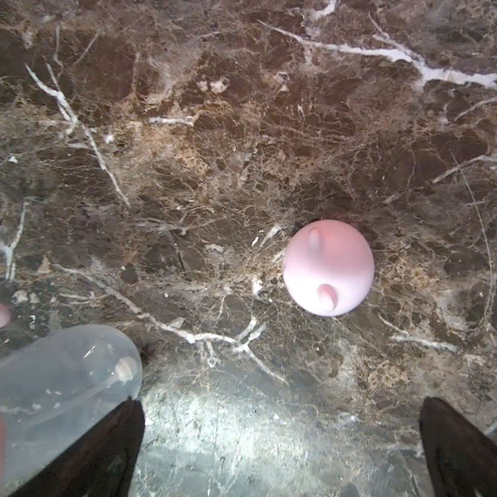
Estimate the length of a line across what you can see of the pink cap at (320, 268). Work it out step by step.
Actual size ≈ 6.2 cm
Edges: (282, 268), (374, 268)
Size in the image = 374 − 282 = 92 px
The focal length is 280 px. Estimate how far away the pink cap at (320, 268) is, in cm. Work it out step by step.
Depth = focal length × actual size / size in the image = 280 × 6.2 / 92 = 18.9 cm
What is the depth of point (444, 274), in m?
0.214
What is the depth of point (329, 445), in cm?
22.0
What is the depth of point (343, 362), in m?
0.221
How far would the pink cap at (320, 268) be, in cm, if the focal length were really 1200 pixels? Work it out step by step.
Depth = focal length × actual size / size in the image = 1200 × 6.2 / 92 = 80.9 cm
